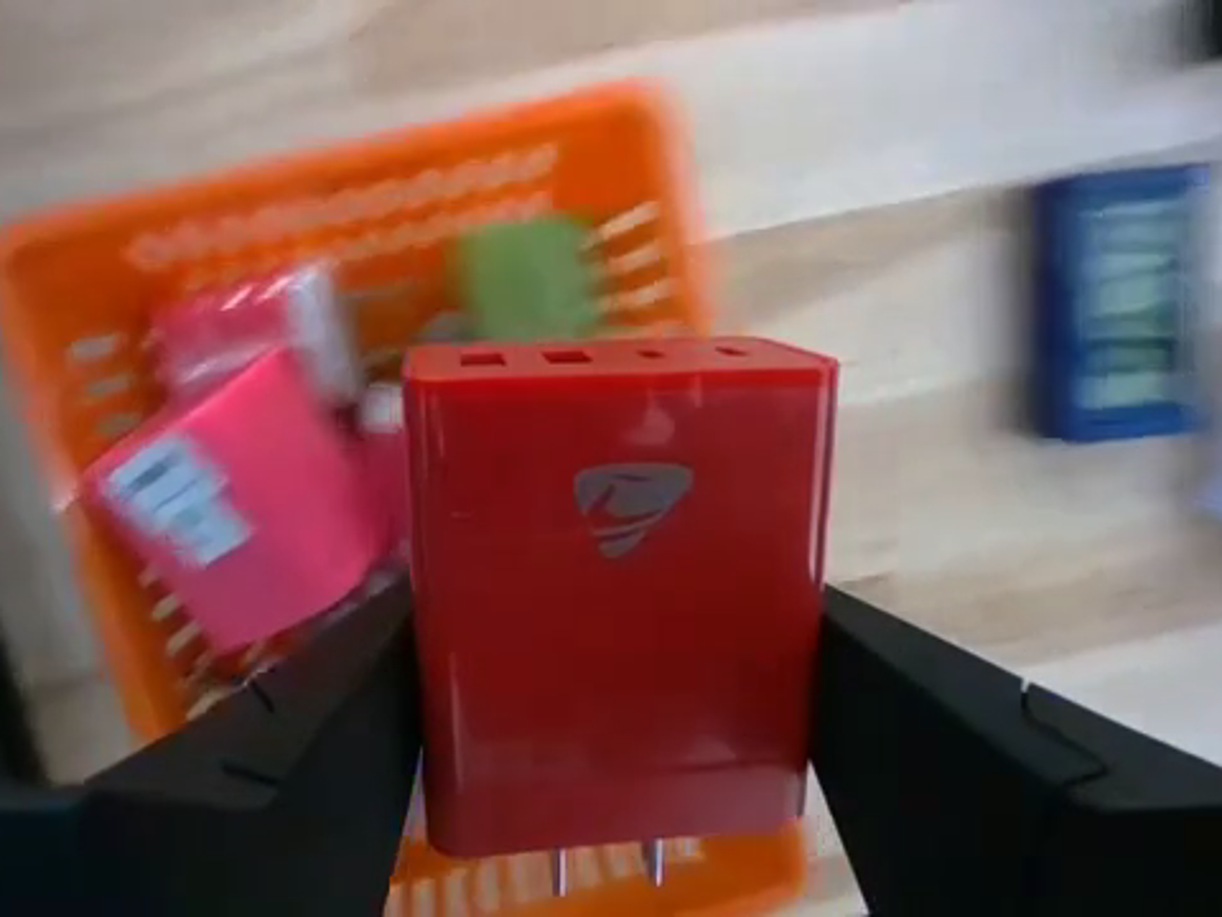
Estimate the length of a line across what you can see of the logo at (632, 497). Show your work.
Actual span ≈ 1.1 cm
Edges: (590, 520), (686, 469)
Span in the image = sqrt((686 - 590)^2 + (520 - 469)^2) = 109 px
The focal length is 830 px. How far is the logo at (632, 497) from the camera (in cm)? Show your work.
Distance = focal length * actual span / span in the image = 830 * 1.1 / 109 = 8.4 cm
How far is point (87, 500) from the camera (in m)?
0.128
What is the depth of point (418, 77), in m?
0.174
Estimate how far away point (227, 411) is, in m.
0.128
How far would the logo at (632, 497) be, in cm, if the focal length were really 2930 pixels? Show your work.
Distance = focal length * actual span / span in the image = 2930 * 1.1 / 109 = 29.6 cm
